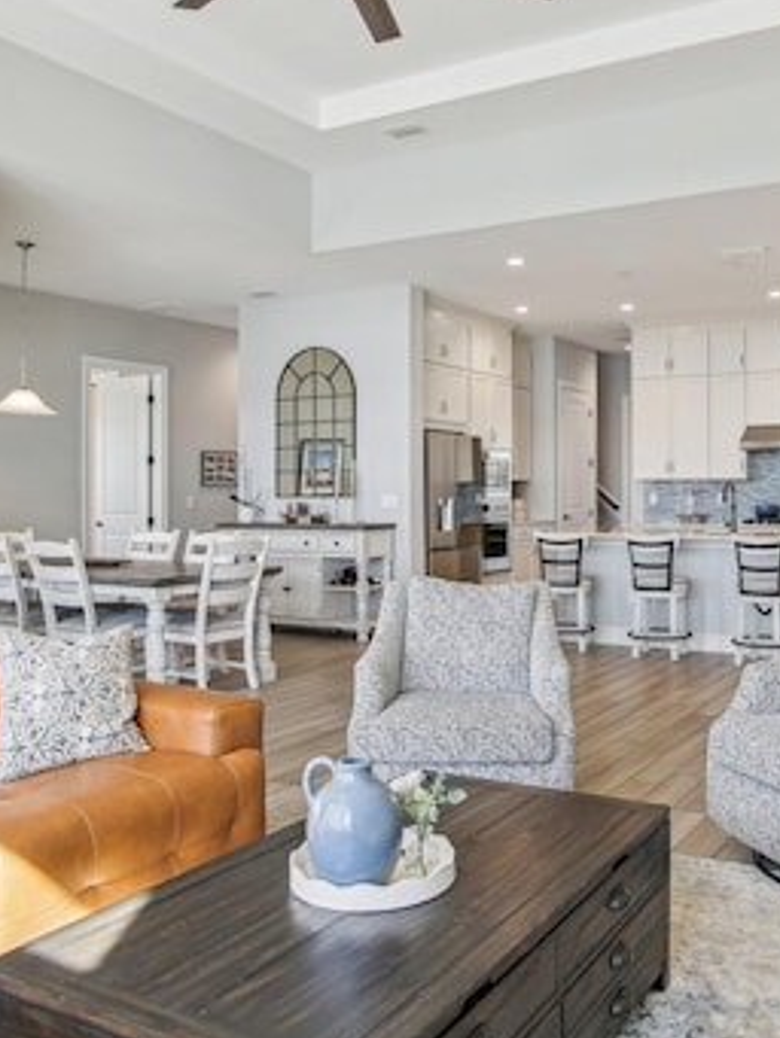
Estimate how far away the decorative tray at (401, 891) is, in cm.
182.1
